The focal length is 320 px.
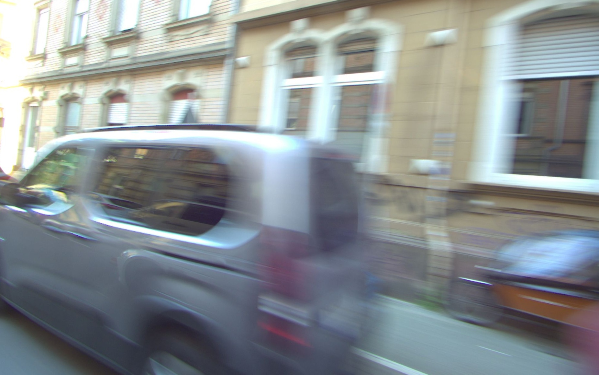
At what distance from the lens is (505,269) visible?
11.8 feet

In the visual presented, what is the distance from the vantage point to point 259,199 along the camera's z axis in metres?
1.45

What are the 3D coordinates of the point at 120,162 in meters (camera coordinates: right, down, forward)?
(-1.24, -0.17, 2.20)

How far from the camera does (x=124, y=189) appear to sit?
2617 millimetres

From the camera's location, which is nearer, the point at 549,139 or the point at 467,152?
the point at 467,152

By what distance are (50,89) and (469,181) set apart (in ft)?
43.9

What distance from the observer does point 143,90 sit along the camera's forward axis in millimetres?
8464

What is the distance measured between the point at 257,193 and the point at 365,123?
4.90m

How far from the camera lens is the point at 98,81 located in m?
9.64

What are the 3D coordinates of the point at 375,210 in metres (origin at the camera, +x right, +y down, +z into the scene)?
(0.65, 0.19, 2.73)

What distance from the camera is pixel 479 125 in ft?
14.8

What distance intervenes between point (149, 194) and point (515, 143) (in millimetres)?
9856

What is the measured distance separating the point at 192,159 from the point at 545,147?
9.85m

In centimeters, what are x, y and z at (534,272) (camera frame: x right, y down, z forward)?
(281, 98, 384)

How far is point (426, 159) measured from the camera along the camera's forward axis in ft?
15.4

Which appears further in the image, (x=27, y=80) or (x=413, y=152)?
(x=27, y=80)

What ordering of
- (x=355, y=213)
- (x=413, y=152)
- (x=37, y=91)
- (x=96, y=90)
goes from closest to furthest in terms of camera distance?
(x=355, y=213) → (x=413, y=152) → (x=96, y=90) → (x=37, y=91)

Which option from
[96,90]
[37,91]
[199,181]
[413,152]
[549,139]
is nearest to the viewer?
[199,181]

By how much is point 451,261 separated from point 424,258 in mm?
364

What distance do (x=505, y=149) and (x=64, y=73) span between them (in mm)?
12785

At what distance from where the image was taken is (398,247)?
4626mm

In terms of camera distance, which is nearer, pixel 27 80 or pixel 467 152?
pixel 467 152

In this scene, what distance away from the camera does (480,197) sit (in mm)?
4397
